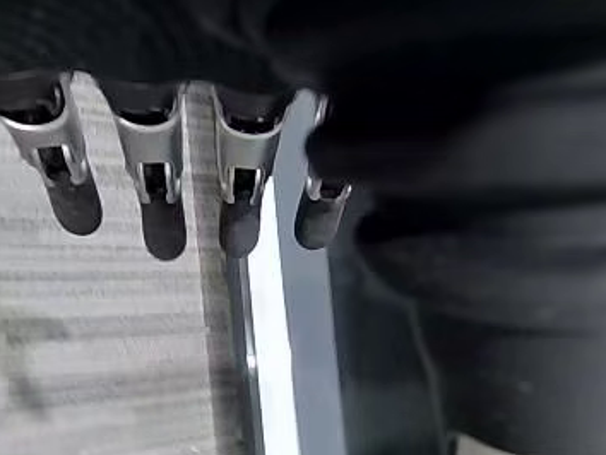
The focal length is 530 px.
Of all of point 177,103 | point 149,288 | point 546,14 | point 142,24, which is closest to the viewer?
point 546,14

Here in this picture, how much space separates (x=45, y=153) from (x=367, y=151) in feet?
0.344

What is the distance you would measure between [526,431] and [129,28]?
7.0cm

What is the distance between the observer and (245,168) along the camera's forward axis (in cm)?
16.6

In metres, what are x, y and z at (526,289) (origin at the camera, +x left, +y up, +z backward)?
(-0.023, -0.007, -0.058)

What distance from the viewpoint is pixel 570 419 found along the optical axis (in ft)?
0.204

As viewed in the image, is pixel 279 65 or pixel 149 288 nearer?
pixel 279 65

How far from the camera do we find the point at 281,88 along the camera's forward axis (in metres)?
0.089

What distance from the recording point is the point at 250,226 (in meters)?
0.189

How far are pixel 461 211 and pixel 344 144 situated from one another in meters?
0.014

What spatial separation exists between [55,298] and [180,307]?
13.3 cm

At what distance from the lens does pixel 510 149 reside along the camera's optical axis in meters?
0.054

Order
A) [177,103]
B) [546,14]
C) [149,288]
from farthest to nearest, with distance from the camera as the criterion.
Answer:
[149,288]
[177,103]
[546,14]

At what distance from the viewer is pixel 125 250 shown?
1.849ft

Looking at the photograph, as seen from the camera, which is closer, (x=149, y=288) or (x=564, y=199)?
(x=564, y=199)

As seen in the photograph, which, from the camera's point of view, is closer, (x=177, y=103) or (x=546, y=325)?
(x=546, y=325)

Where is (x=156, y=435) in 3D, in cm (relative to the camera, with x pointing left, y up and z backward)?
(15.7, -22.3, -53.8)

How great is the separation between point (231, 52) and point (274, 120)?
71 mm

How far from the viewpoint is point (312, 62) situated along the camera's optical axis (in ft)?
0.198

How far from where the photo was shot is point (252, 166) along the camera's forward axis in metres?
0.165

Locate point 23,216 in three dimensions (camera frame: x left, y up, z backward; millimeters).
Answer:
(279, 13, -519)

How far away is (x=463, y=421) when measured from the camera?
7.0cm

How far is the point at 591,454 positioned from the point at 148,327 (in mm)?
541
